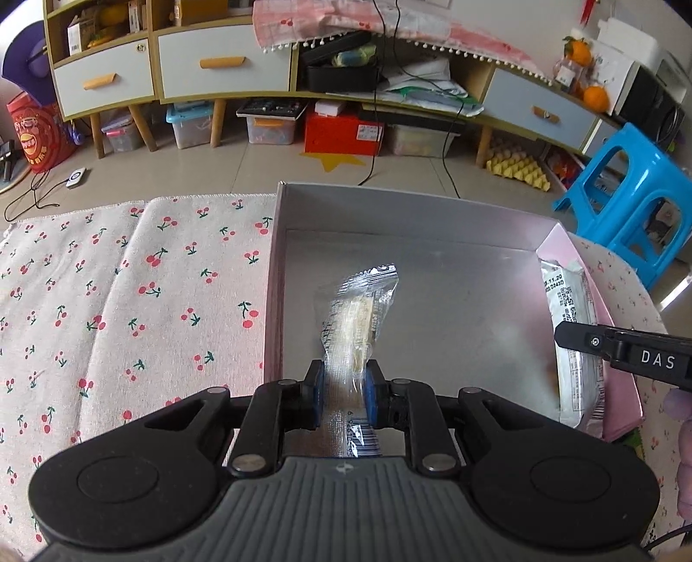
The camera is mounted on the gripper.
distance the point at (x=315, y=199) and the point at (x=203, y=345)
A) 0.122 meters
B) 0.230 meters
A)
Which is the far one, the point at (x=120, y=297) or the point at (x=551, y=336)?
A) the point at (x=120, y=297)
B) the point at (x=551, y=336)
B)
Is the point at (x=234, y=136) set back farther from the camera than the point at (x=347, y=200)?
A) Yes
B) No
A)
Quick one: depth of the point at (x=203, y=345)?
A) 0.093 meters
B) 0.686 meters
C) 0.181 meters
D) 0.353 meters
C)
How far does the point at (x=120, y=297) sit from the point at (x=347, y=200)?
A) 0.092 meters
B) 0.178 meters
B)
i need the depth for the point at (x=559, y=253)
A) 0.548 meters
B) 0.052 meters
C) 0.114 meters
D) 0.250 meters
D)
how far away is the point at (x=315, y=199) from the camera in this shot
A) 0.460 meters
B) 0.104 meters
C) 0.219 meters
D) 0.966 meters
C)
